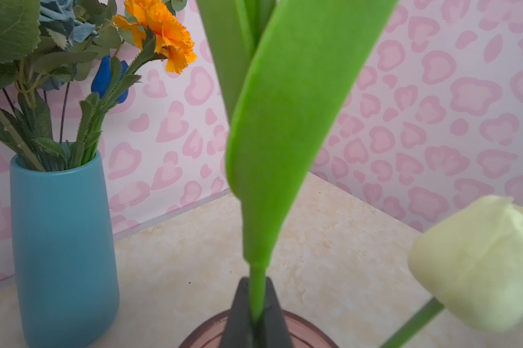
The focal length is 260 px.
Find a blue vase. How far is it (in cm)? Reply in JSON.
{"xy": [63, 236], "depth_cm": 24.9}
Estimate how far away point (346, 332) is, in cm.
37.6
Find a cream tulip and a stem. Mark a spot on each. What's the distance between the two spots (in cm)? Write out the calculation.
Cream tulip: at (481, 260), depth: about 8.2 cm
Stem: at (3, 118), depth: about 18.4 cm
Offset in the image plane: about 25.4 cm
Depth offset = 18.4 - 8.2 = 10.2 cm
Straight-line distance = sqrt(offset in the image plane^2 + depth offset^2) = sqrt(25.4^2 + 10.2^2) = 27.4 cm
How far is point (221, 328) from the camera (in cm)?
14.7
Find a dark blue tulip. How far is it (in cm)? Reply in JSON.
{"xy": [101, 76], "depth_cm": 25.5}
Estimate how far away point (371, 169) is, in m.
0.748
